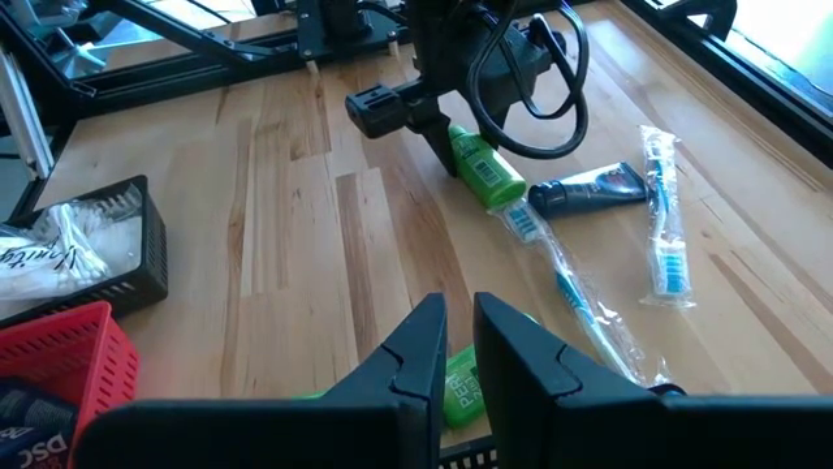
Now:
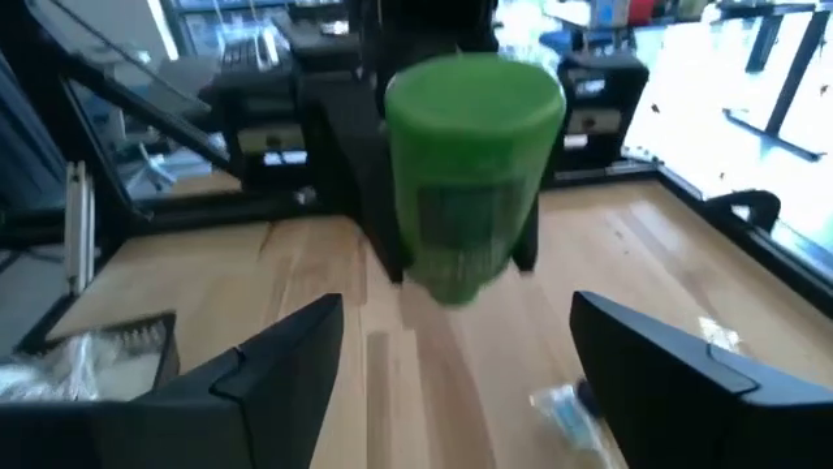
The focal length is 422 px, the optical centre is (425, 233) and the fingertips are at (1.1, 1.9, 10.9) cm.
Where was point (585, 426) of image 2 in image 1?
[533, 224]
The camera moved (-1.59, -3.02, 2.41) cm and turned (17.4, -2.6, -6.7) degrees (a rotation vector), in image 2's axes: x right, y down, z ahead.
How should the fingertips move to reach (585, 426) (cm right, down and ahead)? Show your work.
Match in image 1: (533, 224)
Lens distortion: small
With the camera's turn undone = (533, 224) rotated by (-17.4, 2.6, 6.7) degrees = (552, 371)
Disparity in y = 371 − 426 = -55 px
Pixels from centre = 371 − 233 = 138 px
Depth = (focal length × move down − pixels from centre × move ahead) ÷ disparity = (422 × (-3.02) − 138 × 2.41) ÷ (-55) = (-1274.44 − 332.58) ÷ (-55) = -1607.02 ÷ (-55) = 29.2 cm
Right of the camera ≈ 11.1 cm
Down from the camera ≈ 13.5 cm
Offset = (right, down, depth) − fingertips = (11.1, 13.5, 29.2) − (1.1, 1.9, 10.9) = (10.0, 11.6, 18.3) cm
Would the fingertips close on that exact spot? no
